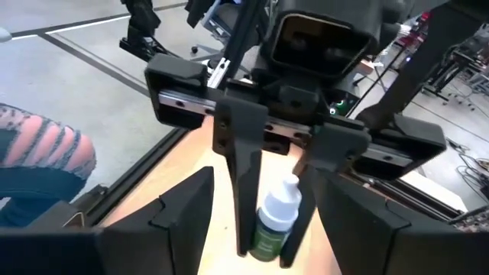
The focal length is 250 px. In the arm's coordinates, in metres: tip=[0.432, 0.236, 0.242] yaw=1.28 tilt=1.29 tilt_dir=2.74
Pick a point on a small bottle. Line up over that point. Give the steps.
Small bottle: at (277, 214)
Where the gripper would land: (247, 208)
Error right in the picture: about 0.009 m
Error up in the picture: about -0.010 m
Picture right, in the arm's axes = (cos(yaw), sin(yaw)) = (cos(1.28), sin(1.28)) = (0.287, 0.958)
Picture up, in the arm's axes = (-sin(yaw), cos(yaw)) = (-0.958, 0.287)
Move = error right * picture right + error up * picture up = 0.009 * (0.287, 0.958) + (-0.010) * (-0.958, 0.287) = (0.012, 0.006) m
Goal = tip + move = (0.432, 0.236) + (0.012, 0.006) = (0.444, 0.242) m
Length of the move = sqrt(0.012^2 + 0.006^2) = 0.013 m
Lined up already (within 0.02 m)? 0.013 < 0.02, so yes
